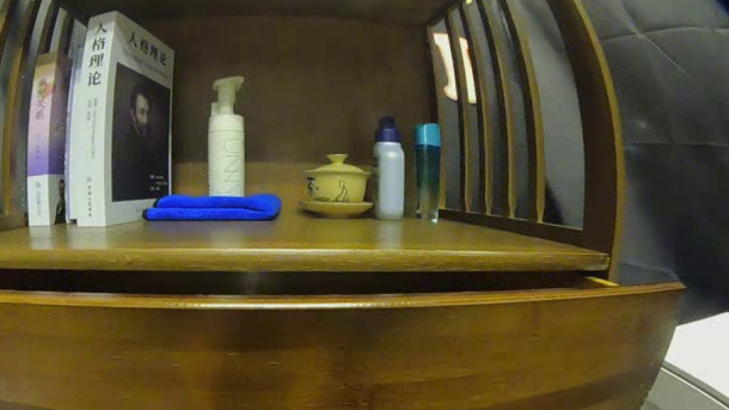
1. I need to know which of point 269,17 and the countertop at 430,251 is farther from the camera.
Point 269,17.
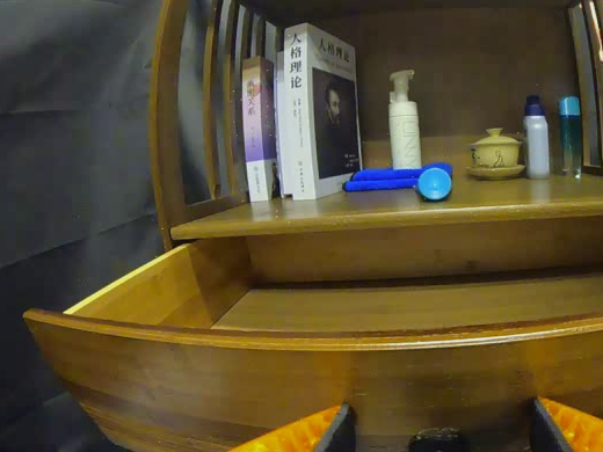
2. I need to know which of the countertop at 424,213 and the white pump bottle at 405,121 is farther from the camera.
The white pump bottle.
